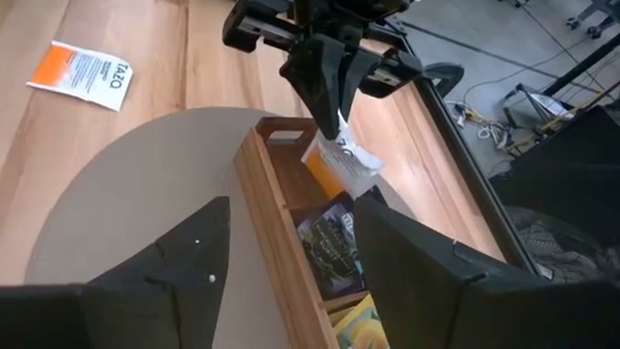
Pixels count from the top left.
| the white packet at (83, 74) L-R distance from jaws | left by 185 mm |
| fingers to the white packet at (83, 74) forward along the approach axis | 255 mm |
